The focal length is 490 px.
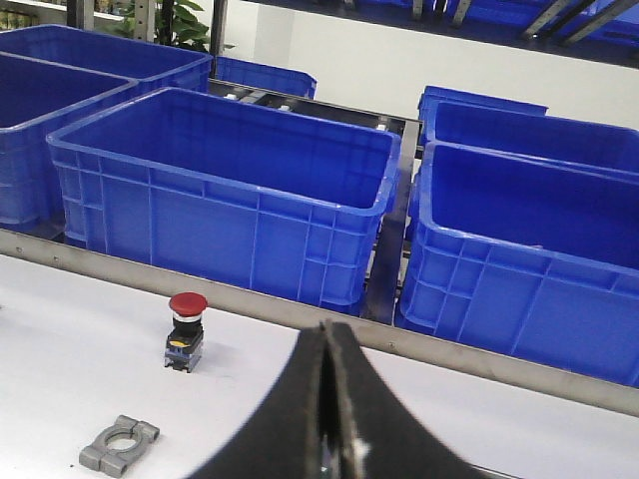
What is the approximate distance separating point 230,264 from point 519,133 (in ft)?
2.458

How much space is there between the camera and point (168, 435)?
441mm

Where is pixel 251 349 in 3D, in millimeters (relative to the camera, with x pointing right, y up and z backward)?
(-76, -142, -575)

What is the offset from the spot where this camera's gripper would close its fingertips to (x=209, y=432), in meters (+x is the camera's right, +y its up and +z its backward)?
(-0.101, -0.154, -0.334)

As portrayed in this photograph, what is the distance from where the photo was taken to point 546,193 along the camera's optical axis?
2.621ft

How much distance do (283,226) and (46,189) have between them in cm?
36.8

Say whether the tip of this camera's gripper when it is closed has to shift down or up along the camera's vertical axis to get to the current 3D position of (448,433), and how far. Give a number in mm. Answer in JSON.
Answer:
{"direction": "down", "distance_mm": 176}

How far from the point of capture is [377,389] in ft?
0.275

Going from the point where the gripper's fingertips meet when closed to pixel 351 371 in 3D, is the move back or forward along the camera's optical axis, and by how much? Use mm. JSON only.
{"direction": "back", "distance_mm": 27}

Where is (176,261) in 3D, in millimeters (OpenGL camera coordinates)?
(-185, -45, -650)

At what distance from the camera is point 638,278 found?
51.1 centimetres

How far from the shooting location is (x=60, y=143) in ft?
1.973

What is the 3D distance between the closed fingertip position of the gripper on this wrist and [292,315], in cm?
51.9

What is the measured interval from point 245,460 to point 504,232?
0.846 metres

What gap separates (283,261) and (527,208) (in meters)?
0.448

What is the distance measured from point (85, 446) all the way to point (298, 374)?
410 millimetres

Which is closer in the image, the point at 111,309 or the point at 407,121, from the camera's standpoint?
the point at 111,309

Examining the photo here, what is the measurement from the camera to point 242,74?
212.4 cm

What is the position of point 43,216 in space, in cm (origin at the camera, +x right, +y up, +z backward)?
(-39.3, 1.7, -71.3)

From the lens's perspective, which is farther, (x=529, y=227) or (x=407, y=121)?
(x=407, y=121)

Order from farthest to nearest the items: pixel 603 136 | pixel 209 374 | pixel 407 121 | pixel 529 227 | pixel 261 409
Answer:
pixel 407 121
pixel 603 136
pixel 529 227
pixel 209 374
pixel 261 409

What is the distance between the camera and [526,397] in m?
0.574

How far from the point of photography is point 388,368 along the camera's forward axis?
584 millimetres

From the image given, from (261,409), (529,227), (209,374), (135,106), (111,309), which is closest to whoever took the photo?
(261,409)

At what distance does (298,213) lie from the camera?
57.0 cm

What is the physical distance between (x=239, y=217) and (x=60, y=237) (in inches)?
10.95

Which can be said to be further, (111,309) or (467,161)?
(467,161)
